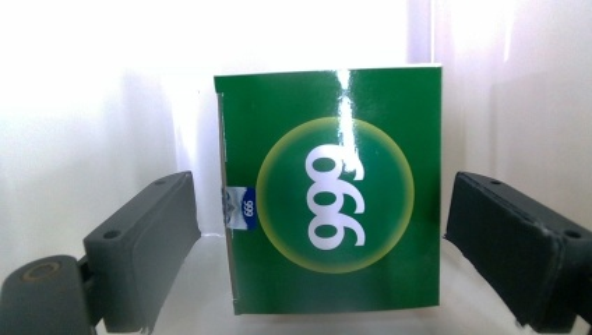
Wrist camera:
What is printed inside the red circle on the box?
The circle is yellow-green, not red; it has 999 or 666 printed in it.
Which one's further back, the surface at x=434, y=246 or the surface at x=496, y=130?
the surface at x=496, y=130
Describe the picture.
A green box with white digits in a yellow-edged circle sits between two black gripper fingers inside a white container.
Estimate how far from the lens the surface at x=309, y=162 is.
80 mm
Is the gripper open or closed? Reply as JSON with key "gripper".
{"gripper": "open"}
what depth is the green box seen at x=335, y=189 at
90 mm
